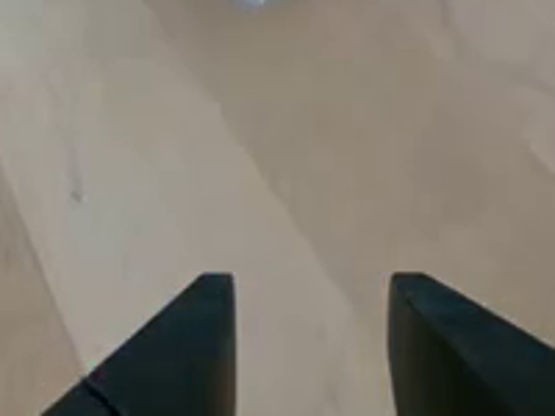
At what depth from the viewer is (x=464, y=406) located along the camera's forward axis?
0.270 ft

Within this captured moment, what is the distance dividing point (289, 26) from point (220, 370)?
13.7 cm

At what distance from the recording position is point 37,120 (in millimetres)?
197

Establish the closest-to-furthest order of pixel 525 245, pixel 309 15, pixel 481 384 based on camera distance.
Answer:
1. pixel 481 384
2. pixel 525 245
3. pixel 309 15

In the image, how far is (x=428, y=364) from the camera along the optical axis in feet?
0.298

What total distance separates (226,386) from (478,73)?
12.3 centimetres

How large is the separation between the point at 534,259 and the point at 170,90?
0.279 ft

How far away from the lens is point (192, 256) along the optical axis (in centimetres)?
17.0

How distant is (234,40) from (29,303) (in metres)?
0.077

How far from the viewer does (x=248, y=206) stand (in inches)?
6.94

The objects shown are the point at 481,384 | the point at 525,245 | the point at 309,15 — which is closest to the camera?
the point at 481,384

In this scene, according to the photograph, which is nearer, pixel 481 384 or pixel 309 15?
pixel 481 384

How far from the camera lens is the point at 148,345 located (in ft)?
0.274

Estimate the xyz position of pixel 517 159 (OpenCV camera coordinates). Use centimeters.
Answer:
(4.6, -1.0, 17.6)

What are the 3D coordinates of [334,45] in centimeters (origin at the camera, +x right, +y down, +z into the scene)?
(1.2, -3.6, 20.1)

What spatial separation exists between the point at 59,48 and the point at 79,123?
0.026 meters

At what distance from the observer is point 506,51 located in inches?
7.65

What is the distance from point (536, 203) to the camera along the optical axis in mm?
170

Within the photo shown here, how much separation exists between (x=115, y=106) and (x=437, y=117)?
6.9cm

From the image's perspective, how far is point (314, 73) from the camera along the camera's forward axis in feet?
0.645

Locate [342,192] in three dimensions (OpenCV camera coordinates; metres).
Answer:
(0.012, -0.003, 0.176)

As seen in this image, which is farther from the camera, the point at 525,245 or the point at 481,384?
the point at 525,245
